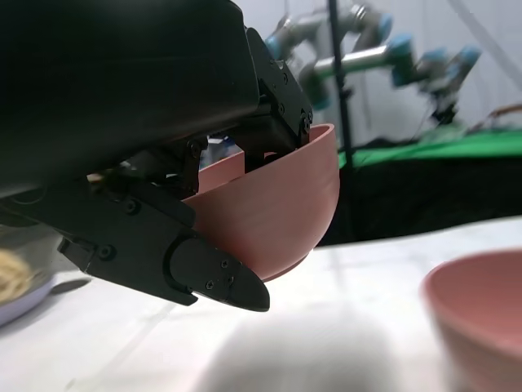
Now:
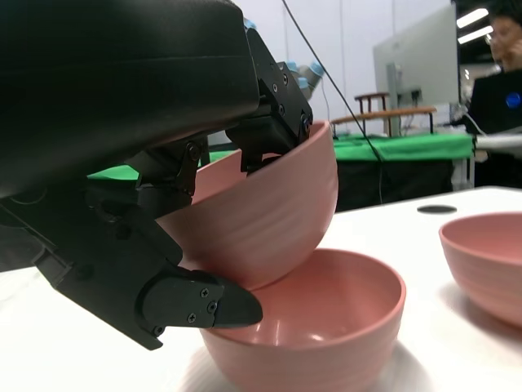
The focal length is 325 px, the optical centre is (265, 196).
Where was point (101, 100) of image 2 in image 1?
on the gripper
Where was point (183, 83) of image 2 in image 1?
on the gripper
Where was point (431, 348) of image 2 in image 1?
out of view
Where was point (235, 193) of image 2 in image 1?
moved
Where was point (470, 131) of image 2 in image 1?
out of view
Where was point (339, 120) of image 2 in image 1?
[506, 109]
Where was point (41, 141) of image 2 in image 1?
on the gripper
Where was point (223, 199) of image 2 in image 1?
moved
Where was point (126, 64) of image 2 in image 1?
on the gripper
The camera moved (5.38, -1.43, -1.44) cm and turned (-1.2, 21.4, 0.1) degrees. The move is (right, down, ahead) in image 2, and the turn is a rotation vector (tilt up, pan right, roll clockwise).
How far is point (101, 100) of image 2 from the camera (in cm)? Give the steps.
In image 1: it moves with the camera, so can't triangulate
Depth ≈ 5.9 cm
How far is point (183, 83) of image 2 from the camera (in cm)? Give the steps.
In image 1: it moves with the camera, so can't triangulate
Depth ≈ 7.2 cm
